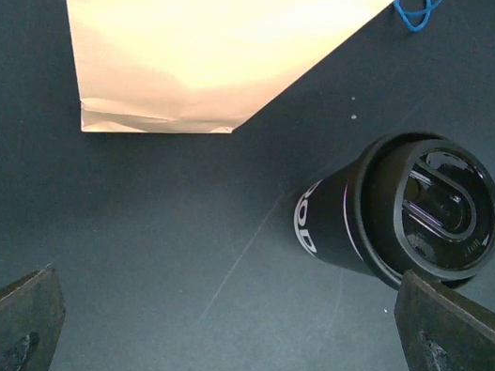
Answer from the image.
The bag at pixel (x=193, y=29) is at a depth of 141 millimetres.
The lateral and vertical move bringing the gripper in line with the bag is 15 millimetres to the left and 57 millimetres up.
